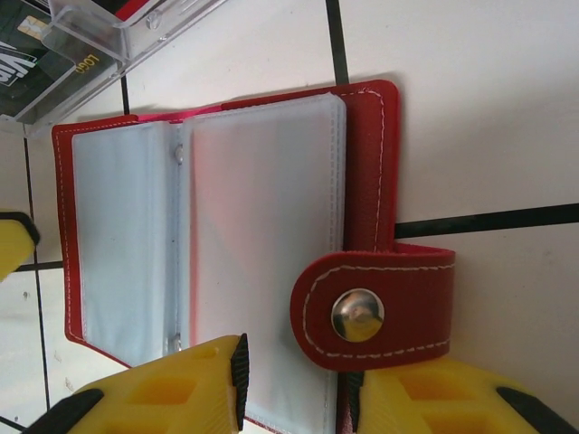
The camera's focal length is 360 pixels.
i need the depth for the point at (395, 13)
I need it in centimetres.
Depth: 9.1 centimetres.
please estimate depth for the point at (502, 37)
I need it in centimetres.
It's about 7.9 centimetres away.
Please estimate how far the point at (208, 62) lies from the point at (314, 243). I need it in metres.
About 0.078 metres, straight-line.
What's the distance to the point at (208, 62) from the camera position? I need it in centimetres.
It's 12.7 centimetres away.
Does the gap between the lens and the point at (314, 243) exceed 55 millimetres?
yes
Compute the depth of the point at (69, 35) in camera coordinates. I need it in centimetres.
13.4 centimetres.
